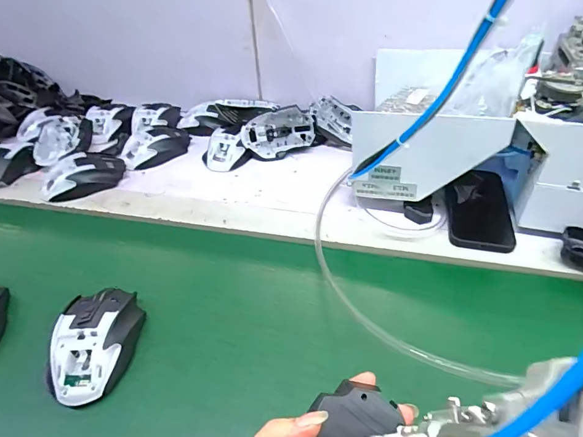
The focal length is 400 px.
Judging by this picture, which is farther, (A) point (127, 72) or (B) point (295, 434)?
(A) point (127, 72)

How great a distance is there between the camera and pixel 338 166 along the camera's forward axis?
0.628 m

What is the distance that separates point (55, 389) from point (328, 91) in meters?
0.542

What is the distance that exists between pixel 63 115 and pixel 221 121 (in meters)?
0.273

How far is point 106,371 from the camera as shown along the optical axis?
1.228 feet

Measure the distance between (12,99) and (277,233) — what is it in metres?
0.562

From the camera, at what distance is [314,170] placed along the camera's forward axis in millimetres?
621

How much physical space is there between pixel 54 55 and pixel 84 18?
130 mm

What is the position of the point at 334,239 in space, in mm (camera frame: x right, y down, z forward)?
(56, 27, 504)

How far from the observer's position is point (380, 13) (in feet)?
1.947

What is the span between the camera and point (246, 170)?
24.65 inches

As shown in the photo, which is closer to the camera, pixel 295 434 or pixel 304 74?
pixel 295 434

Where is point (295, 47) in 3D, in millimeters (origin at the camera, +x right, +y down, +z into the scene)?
(7, -272, 630)

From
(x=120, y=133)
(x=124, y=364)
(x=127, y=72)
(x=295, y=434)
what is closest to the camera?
(x=295, y=434)

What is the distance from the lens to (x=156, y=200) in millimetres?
578

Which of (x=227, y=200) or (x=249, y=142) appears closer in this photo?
(x=227, y=200)

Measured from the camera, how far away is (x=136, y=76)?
1.247 meters

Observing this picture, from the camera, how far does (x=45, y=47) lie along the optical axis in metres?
1.094

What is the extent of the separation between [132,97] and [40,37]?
0.254 meters

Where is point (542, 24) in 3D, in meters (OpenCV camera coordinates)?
(0.331, -0.257, 0.499)

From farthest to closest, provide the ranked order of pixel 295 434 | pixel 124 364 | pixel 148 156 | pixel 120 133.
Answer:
pixel 120 133
pixel 148 156
pixel 124 364
pixel 295 434

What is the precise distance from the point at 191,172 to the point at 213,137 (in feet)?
0.223

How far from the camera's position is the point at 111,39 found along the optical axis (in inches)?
47.37
